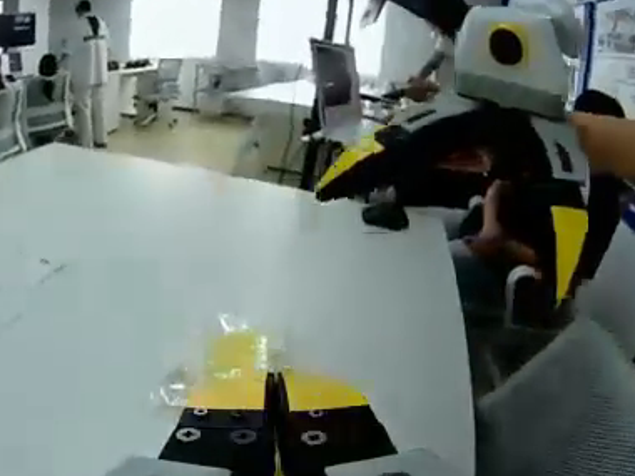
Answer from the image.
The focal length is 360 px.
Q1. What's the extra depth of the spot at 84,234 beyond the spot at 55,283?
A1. Depth difference is 11.3 cm.

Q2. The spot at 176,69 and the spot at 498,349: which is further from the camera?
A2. The farther one is the spot at 176,69.

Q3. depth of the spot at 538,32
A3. It's 14.7 cm away.

